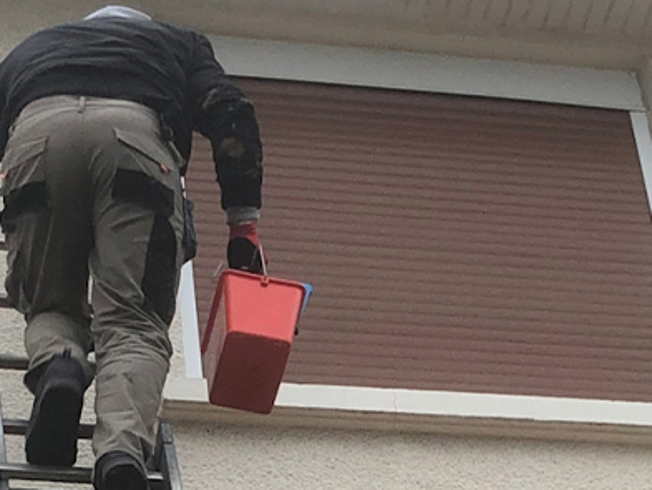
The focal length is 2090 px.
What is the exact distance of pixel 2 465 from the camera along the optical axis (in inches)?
218

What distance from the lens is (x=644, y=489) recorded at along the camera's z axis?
6.64 m

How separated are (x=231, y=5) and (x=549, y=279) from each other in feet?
5.30

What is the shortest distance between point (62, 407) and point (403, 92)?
108 inches

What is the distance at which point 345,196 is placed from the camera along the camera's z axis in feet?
24.5

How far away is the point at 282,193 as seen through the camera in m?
7.41

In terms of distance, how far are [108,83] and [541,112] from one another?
2.49 meters

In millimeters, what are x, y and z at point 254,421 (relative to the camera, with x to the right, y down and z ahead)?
(-225, 554, 6592)

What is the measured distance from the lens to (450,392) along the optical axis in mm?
6778

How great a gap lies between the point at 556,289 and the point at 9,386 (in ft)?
6.51

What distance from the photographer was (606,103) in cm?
799

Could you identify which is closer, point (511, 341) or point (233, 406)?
point (233, 406)

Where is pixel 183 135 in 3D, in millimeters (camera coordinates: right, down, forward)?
(-410, -315, 6038)

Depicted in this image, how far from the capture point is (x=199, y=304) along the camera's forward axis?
699cm

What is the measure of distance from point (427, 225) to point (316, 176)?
434 mm

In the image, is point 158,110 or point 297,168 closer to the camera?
point 158,110

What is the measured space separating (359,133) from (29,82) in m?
2.01

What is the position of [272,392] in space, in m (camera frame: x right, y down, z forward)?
(-0.15, 0.41, 5.85)

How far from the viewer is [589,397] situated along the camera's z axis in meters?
7.01

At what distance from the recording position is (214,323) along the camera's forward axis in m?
5.88

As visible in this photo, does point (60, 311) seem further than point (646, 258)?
No
